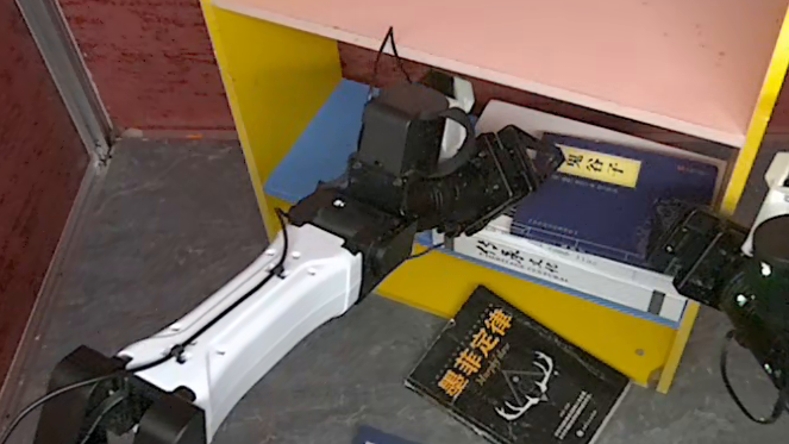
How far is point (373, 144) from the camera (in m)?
0.669
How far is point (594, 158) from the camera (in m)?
0.903
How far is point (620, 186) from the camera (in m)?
0.889
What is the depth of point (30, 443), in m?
0.939
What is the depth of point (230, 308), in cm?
54.8
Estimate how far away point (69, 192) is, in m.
1.227
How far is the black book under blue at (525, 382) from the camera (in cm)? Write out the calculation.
Real size ≈ 22.0 cm
Edge pixels: (445, 327), (605, 438)
Size in pixels = sqrt((605 - 445)^2 + (438 - 327)^2) = 195 px
Focal length ≈ 860 px
Depth = focal length * real size / size in pixels = 860 * 22.0 / 195 = 97.0 cm
